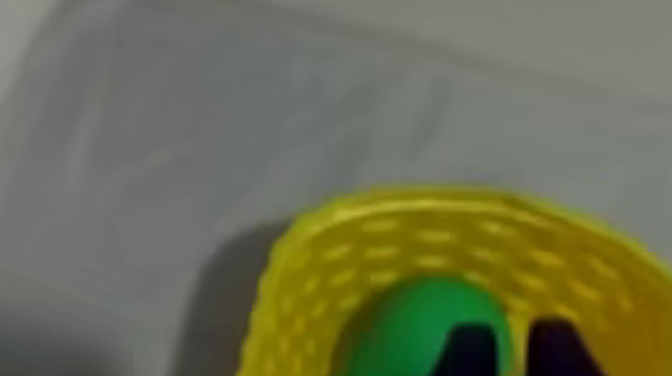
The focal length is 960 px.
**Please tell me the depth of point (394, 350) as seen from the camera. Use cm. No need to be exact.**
45

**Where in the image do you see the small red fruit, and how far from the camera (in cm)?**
not in view

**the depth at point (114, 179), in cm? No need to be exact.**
56

